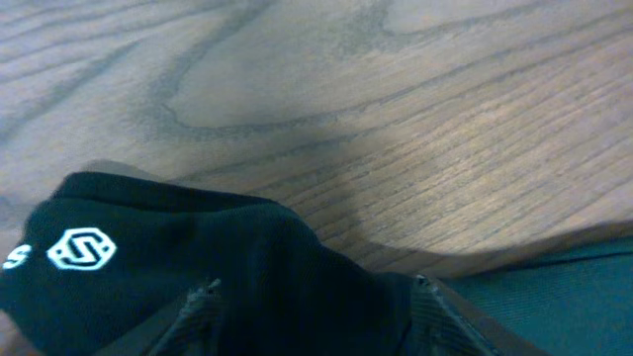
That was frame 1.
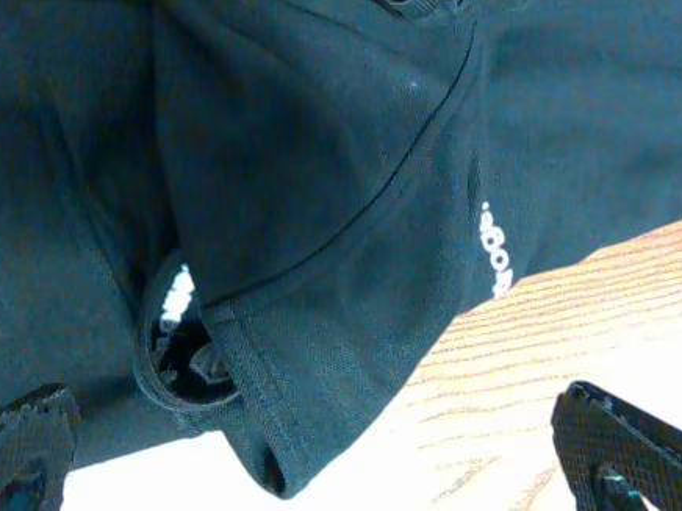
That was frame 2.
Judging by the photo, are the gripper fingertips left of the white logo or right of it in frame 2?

Left.

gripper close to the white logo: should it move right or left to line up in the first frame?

Left.

